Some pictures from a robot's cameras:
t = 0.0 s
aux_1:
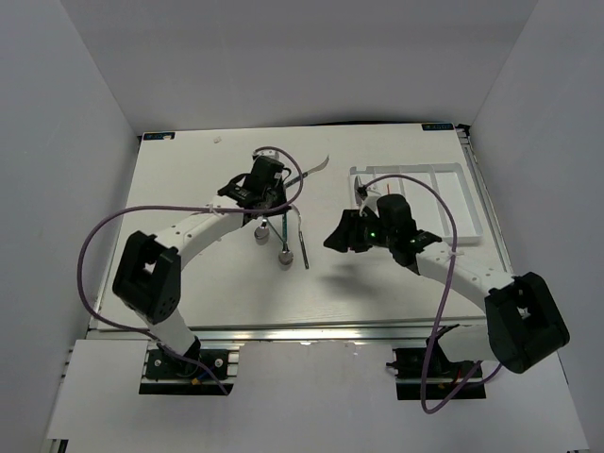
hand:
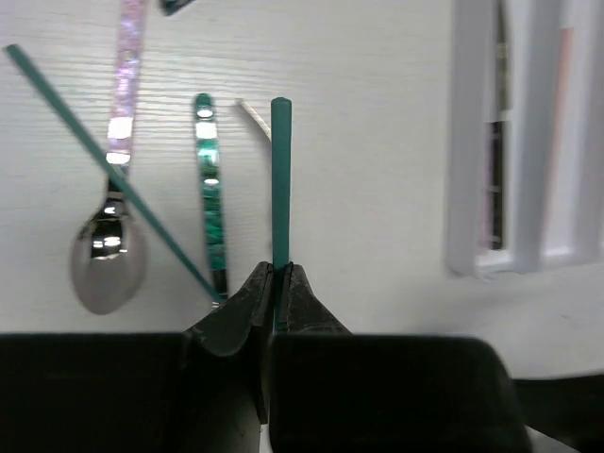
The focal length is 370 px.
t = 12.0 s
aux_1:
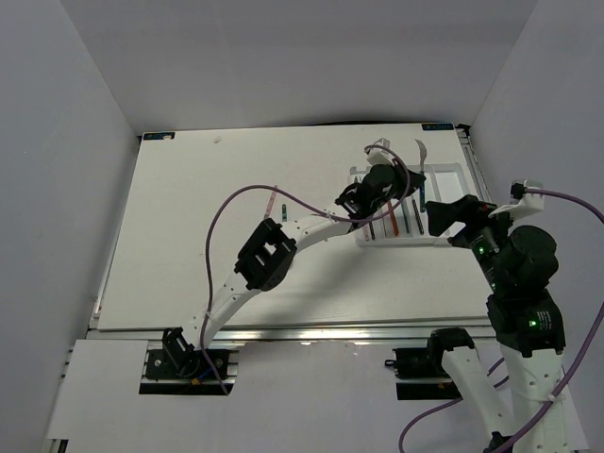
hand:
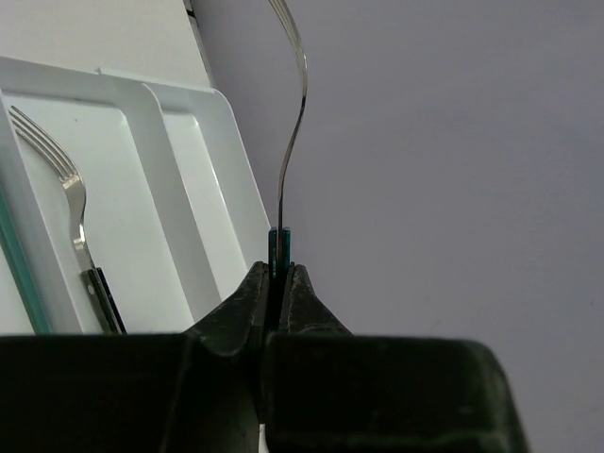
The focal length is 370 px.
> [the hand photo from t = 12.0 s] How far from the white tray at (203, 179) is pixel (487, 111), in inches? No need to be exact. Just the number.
11
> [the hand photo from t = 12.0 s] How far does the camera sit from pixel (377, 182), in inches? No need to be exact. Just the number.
16
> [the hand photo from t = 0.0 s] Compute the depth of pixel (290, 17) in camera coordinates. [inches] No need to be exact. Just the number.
10
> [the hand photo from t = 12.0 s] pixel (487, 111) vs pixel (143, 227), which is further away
pixel (487, 111)
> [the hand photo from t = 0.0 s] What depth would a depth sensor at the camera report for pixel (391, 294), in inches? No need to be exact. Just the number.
12
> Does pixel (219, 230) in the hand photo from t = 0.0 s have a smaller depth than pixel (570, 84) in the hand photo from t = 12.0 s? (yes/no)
yes
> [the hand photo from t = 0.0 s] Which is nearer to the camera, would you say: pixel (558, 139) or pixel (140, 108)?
pixel (140, 108)
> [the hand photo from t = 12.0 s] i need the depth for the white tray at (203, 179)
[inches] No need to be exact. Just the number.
14
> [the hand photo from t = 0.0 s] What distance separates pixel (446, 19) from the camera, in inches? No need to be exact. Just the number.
11
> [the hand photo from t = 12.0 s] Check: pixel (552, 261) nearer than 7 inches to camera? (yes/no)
no
